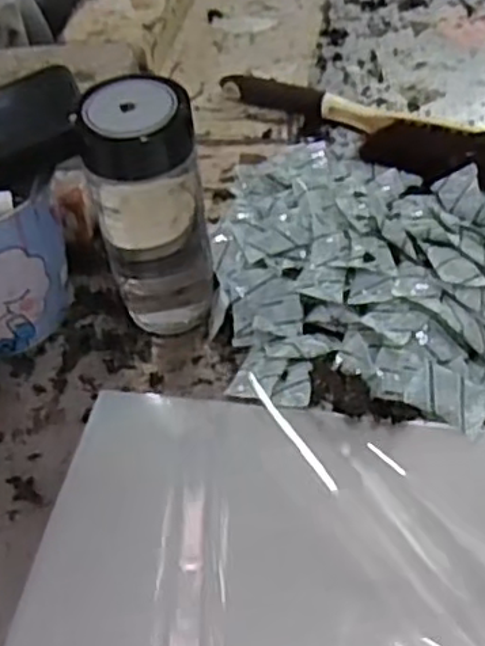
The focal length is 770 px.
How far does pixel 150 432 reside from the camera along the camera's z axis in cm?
54.8

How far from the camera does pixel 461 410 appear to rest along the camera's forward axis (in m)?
0.53

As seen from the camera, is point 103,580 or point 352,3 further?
point 352,3

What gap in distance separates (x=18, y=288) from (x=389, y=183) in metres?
0.32

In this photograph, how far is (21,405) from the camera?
0.58 metres

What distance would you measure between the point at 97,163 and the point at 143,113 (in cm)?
4.3

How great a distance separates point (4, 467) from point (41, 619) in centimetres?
12.1

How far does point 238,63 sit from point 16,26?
0.742 feet

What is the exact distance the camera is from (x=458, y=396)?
0.53 meters

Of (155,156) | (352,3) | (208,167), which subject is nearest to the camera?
(155,156)

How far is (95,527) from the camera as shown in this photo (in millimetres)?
502

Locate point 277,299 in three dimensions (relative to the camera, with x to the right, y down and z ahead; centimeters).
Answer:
(2.7, -1.7, 59.6)

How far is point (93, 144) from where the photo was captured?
49.8 centimetres

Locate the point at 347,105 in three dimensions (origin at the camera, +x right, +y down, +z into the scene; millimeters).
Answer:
(100, -206, 754)

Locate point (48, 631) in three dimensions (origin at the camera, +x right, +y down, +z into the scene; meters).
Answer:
(-0.120, 0.191, 0.461)

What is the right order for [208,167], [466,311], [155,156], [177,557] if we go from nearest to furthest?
[177,557] < [155,156] < [466,311] < [208,167]

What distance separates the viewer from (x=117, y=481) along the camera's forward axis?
522mm

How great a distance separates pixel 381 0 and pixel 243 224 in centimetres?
46.2

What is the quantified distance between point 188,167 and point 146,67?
13.10 inches

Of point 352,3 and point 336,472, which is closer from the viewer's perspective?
point 336,472

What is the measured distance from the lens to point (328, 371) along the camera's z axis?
1.826ft

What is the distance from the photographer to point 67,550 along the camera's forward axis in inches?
19.26

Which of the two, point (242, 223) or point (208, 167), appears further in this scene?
point (208, 167)
